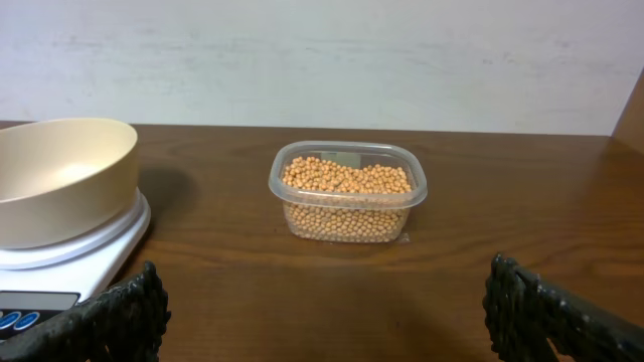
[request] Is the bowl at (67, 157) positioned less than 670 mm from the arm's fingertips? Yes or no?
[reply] Yes.
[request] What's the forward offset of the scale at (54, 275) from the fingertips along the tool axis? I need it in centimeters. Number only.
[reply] 14.8
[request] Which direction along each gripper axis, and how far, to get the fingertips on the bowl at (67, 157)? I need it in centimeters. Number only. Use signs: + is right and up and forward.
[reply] (-28.6, -5.8, 26.9)
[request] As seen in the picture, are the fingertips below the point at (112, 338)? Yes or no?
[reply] No.
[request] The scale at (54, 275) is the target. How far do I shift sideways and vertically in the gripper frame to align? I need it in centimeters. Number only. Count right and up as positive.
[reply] (-23.1, -12.2)
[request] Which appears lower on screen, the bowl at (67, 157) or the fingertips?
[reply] The fingertips.
